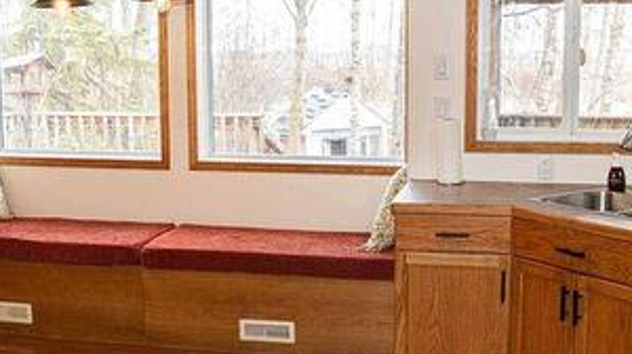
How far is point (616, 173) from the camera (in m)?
3.232
